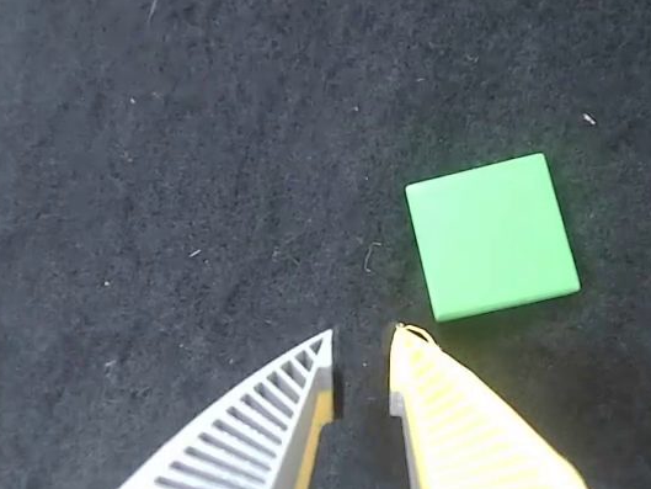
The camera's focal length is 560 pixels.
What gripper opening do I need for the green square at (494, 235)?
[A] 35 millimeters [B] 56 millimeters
A
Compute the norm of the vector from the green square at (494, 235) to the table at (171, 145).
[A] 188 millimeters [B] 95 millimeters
B
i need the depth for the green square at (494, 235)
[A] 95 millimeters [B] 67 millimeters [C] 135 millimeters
C
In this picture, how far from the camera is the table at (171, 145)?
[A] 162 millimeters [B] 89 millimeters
A
